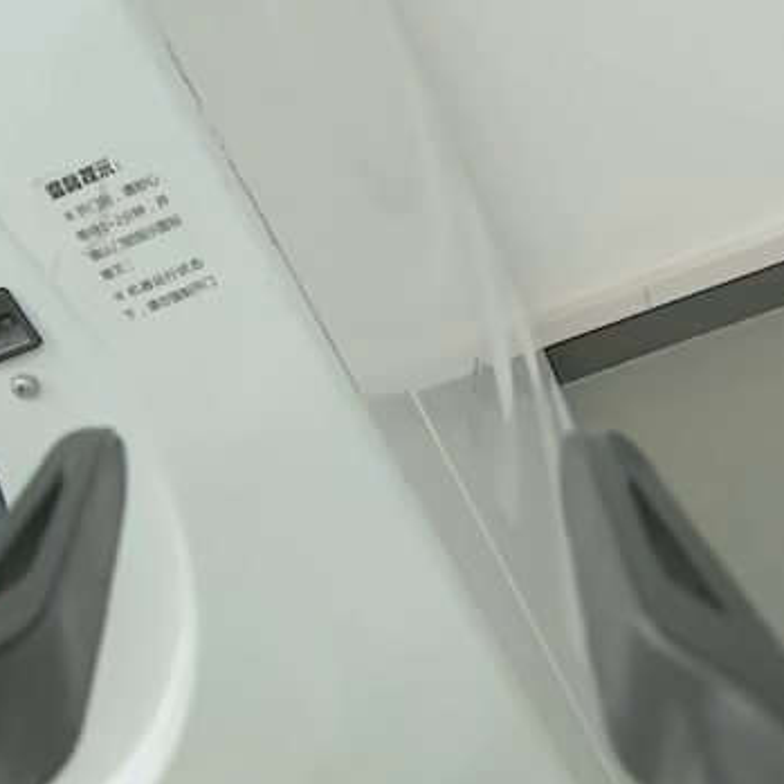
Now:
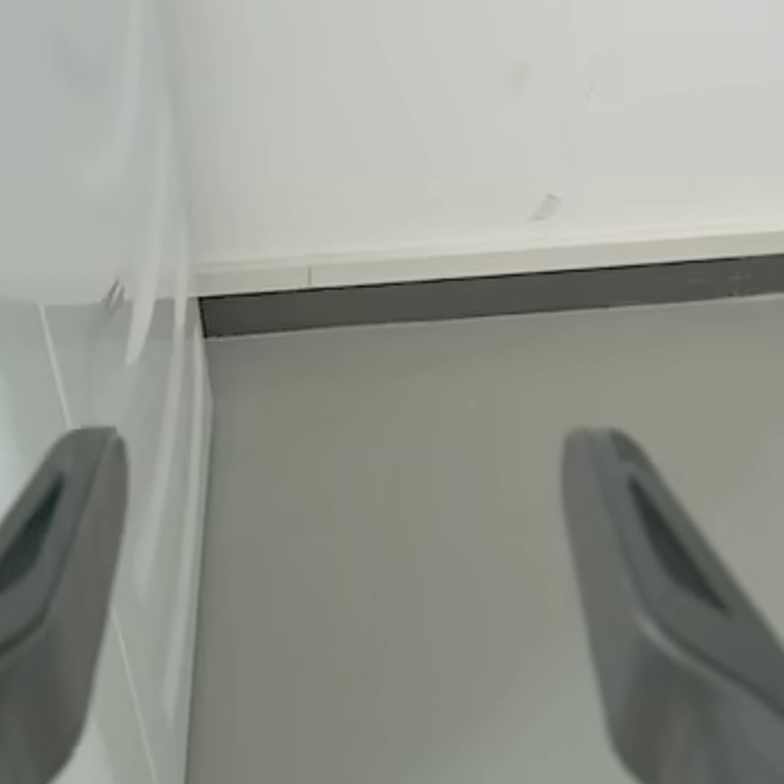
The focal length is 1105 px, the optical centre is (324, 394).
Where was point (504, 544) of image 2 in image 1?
out of view
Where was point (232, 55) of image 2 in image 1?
[510, 112]
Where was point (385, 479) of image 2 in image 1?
out of view
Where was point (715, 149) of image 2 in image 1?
out of view
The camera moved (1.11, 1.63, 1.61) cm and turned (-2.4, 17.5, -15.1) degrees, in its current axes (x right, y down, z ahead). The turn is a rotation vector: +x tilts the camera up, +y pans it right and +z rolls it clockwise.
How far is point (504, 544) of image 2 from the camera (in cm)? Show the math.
Match in image 1: out of view, so can't triangulate
Estimated depth ≈ 79.0 cm
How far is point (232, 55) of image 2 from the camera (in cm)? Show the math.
Match in image 1: (510, 112)
Lens distortion: small
With the camera's turn undone = (510, 112) rotated by (2.4, -17.5, 15.1) degrees = (247, 81)
Parallax in y = 81 - 55 = 26 px
Pixels from centre = 81 - 394 = -313 px
Depth = (focal length · move down - pixels from centre · move ahead) / parallax = (1105 · 1.63 - (-313) · 1.61) / 26 = (1801.15 - (-503.93)) / 26 = 2305.08 / 26 = 88.7 cm
